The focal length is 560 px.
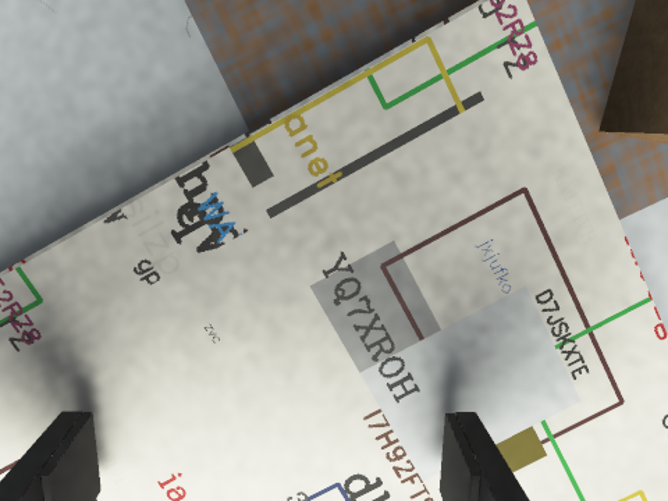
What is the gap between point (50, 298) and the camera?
0.138m

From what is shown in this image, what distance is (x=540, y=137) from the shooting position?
13.8 centimetres

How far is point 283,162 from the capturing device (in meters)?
0.135

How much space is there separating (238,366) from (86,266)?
0.045 m

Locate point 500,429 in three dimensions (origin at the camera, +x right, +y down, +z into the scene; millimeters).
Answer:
(45, 49, 155)

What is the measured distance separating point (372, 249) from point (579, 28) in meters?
0.086

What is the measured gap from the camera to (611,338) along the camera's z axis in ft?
0.498

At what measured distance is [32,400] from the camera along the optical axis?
0.143 m

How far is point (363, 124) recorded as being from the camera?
5.28 inches

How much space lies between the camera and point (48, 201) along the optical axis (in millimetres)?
159

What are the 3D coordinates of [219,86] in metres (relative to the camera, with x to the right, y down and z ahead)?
(-0.032, -0.046, 0.156)

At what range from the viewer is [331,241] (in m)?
0.140

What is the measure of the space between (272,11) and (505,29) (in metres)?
0.061

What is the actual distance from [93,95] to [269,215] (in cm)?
6.3

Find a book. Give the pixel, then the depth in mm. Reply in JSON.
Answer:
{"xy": [326, 311], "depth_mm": 144}
